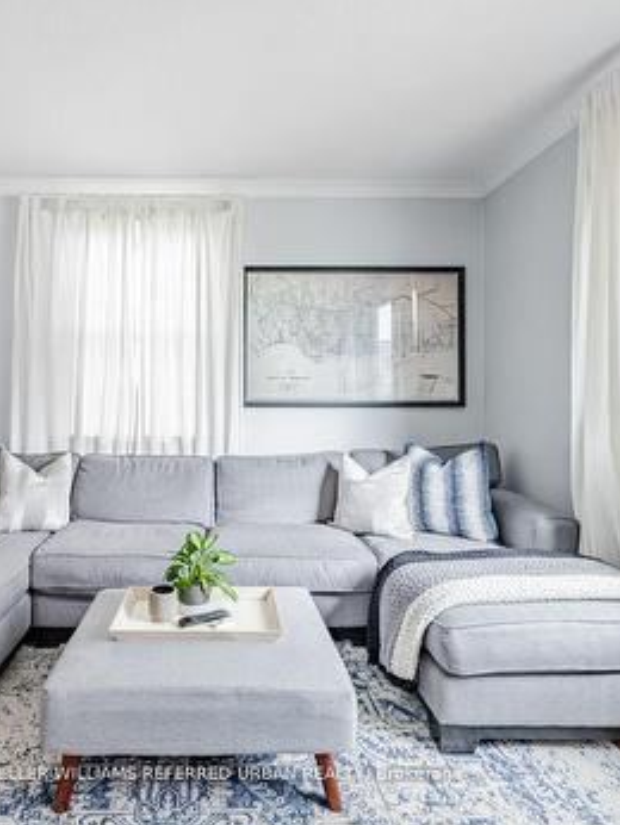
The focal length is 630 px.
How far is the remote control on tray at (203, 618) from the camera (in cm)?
211.1
